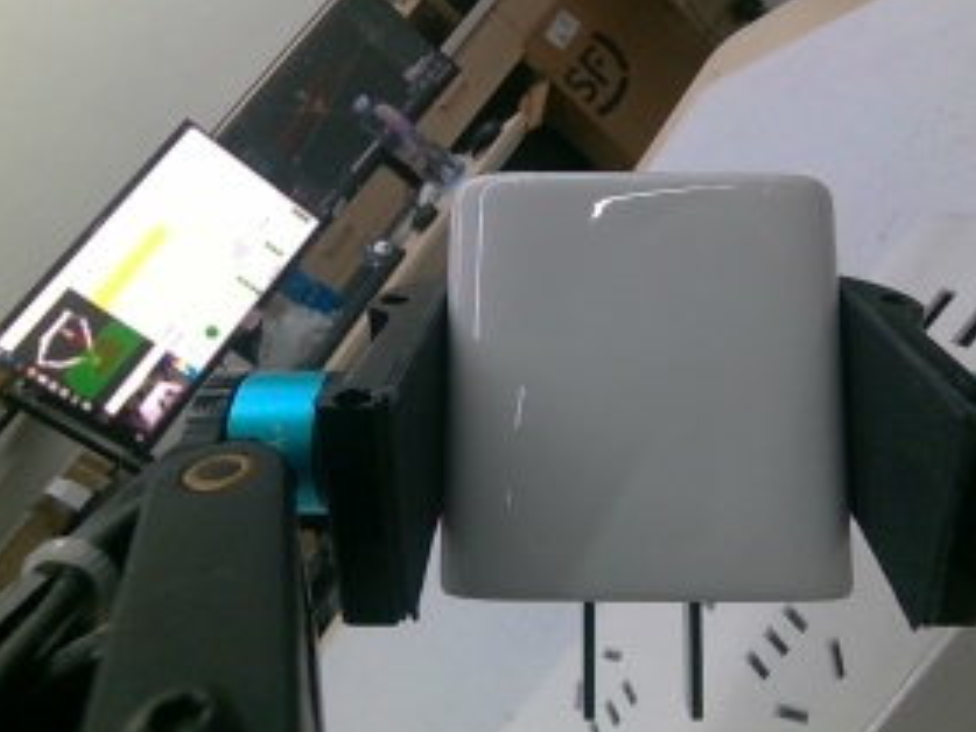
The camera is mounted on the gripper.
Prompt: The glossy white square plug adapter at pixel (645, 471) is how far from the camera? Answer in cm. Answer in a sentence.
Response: From the viewpoint of this photo, the glossy white square plug adapter at pixel (645, 471) is 7.6 cm away.

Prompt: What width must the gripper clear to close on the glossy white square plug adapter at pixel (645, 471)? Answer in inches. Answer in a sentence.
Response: The estimated width of the glossy white square plug adapter at pixel (645, 471) is 1.6 in.

